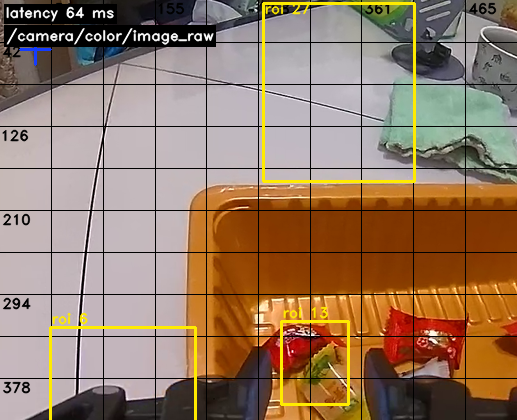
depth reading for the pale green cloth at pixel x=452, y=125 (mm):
375
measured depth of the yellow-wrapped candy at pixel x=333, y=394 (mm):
217
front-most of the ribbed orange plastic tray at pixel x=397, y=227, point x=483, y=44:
ribbed orange plastic tray at pixel x=397, y=227
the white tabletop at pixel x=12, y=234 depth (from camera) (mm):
312
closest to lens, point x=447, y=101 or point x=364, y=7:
point x=447, y=101
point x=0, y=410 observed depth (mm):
221
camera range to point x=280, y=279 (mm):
272
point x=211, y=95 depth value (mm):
439
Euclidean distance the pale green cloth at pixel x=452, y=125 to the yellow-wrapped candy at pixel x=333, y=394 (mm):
259
